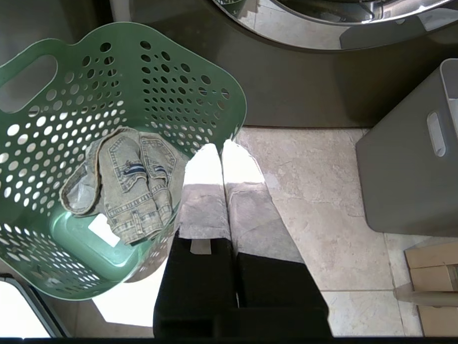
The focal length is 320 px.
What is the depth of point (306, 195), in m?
0.743
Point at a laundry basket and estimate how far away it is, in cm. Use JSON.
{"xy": [134, 81], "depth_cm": 60.3}
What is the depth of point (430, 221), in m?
0.607
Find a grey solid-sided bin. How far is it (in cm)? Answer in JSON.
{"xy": [423, 200], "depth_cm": 56.8}
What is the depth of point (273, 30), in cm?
48.0
